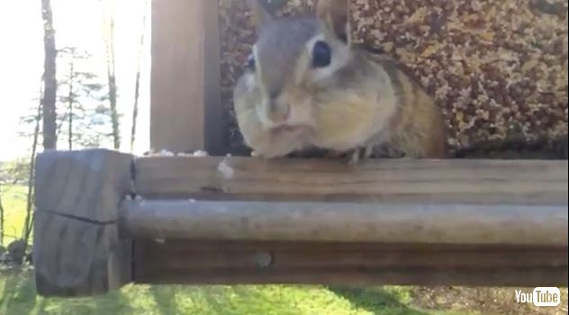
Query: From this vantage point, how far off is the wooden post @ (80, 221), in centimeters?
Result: approximately 53.2 cm
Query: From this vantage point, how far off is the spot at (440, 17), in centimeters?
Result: approximately 63.9 cm
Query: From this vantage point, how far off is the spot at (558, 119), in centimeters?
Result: approximately 62.0 cm
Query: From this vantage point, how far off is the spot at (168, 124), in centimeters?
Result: approximately 59.8 cm
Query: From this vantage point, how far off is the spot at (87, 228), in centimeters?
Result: approximately 53.1 cm
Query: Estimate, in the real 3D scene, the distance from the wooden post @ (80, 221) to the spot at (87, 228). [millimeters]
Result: approximately 4 mm
